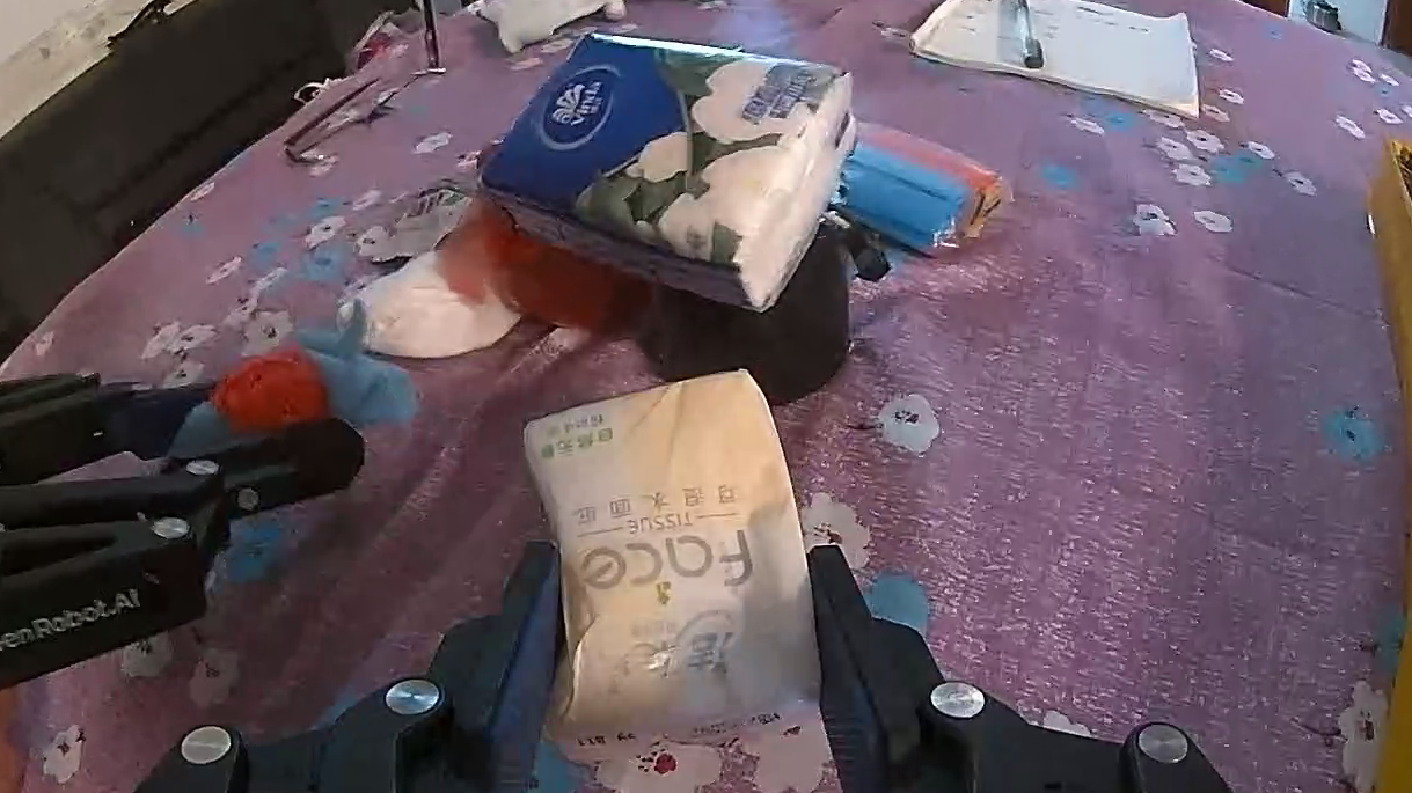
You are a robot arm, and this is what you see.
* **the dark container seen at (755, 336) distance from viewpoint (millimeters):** 178
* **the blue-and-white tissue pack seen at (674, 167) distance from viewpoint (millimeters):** 136
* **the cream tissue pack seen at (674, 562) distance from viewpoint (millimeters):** 111
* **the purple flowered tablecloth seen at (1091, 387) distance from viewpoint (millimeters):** 175
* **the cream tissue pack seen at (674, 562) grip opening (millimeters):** 40
